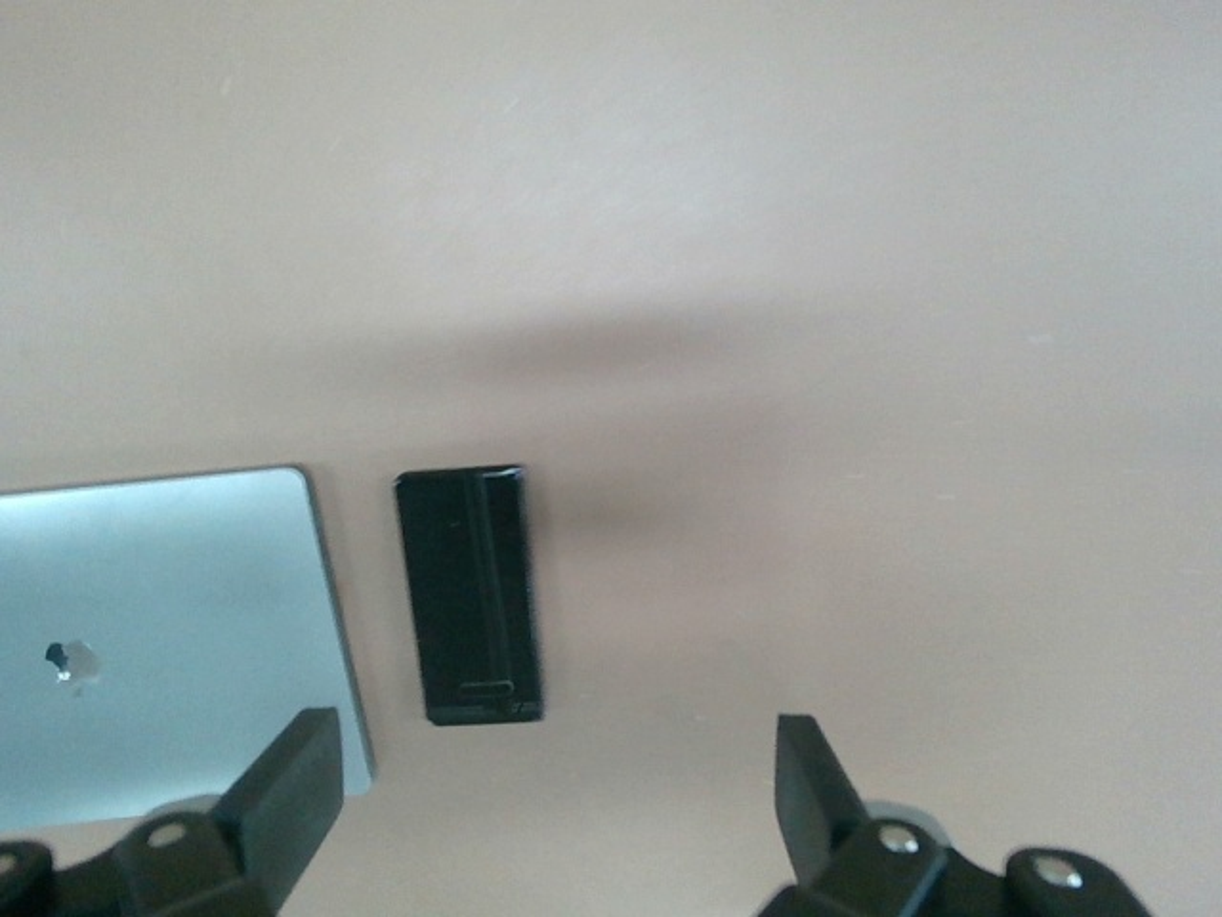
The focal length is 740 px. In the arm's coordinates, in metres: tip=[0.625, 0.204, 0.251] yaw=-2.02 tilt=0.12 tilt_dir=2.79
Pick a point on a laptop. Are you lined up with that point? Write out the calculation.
Laptop: at (172, 629)
Where the gripper would land: (586, 462)
Offset right in the picture ≈ -0.243 m
Offset up in the picture ≈ -0.095 m
Picture right, in the arm's axes = (cos(yaw), sin(yaw)) = (cos(-2.02), sin(-2.02)) = (-0.434, -0.901)
Picture up, in the arm's axes = (-sin(yaw), cos(yaw)) = (0.901, -0.434)
Move = offset right × picture right + offset up × picture up = -0.243 × (-0.434, -0.901) + (-0.095) × (0.901, -0.434) = (0.020, 0.260) m
Goal = tip + move = (0.625, 0.204) + (0.020, 0.260) = (0.645, 0.464) m
Distance to move = √(0.020² + 0.260²) = 0.261 m
Lined up (within 0.02 m)? 0.261 ≥ 0.02, so no
